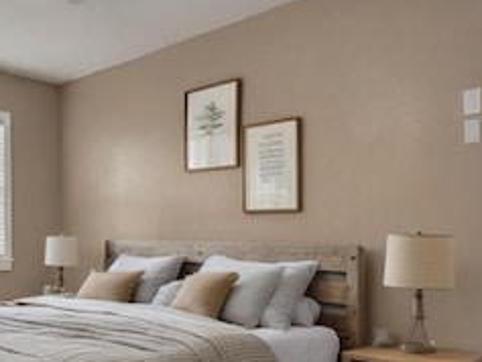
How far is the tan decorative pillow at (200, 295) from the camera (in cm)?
343.6
